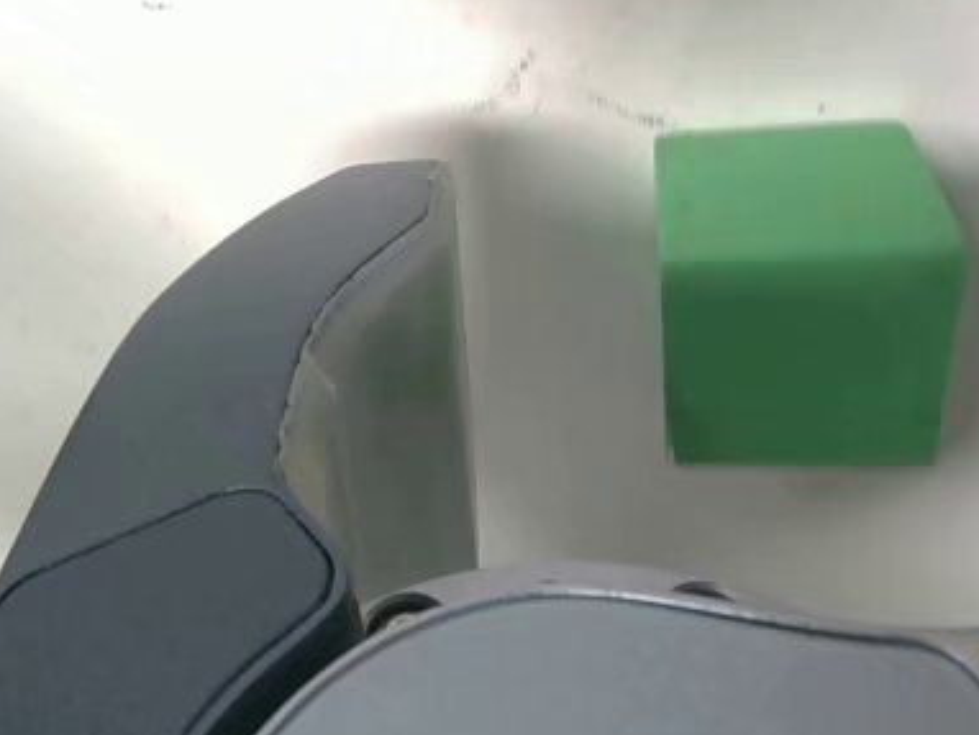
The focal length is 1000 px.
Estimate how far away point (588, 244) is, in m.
0.183
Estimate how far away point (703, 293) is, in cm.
13.9
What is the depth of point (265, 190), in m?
0.188
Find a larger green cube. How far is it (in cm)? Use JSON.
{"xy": [811, 242], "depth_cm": 13.7}
